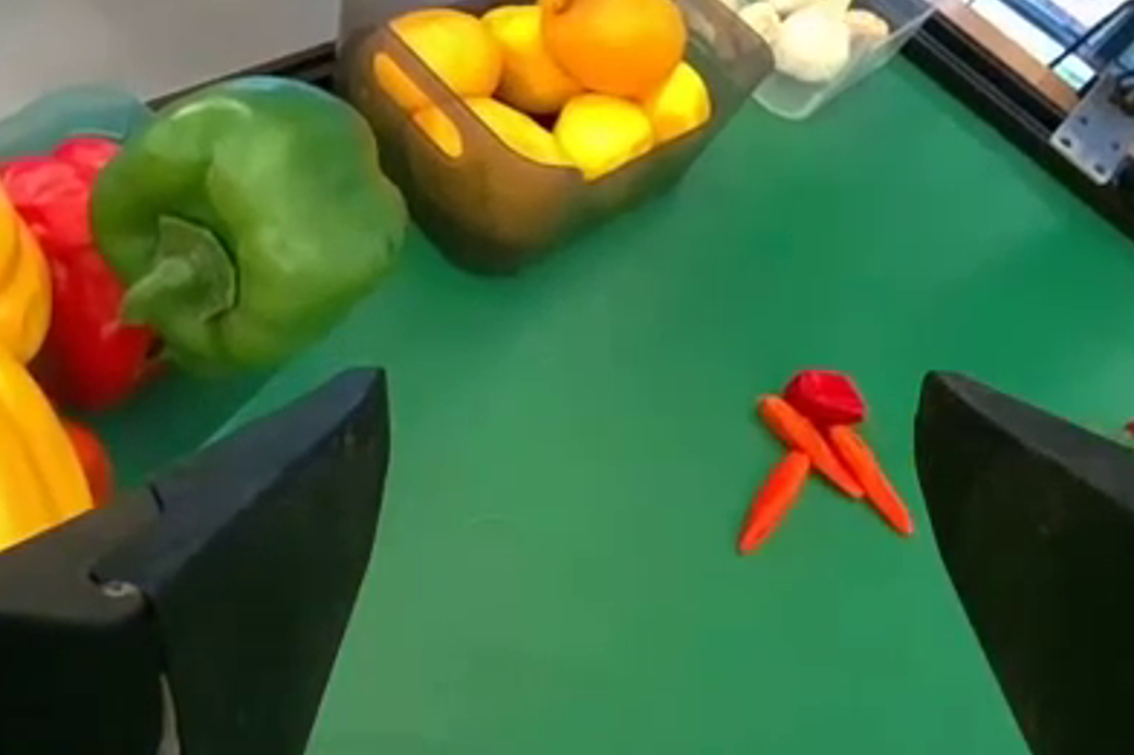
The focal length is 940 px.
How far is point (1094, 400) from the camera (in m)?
0.529
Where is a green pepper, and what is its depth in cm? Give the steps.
Location: (250, 212)
Edges: (123, 279), (378, 162)
Size in pixels = sqrt((378 - 123)**2 + (279 - 162)**2) = 281 px
Actual size ~ 7.4 cm
Depth = focal length * actual size / size in pixels = 940 * 7.4 / 281 = 24.8 cm
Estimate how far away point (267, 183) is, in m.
0.234
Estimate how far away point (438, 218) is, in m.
0.403
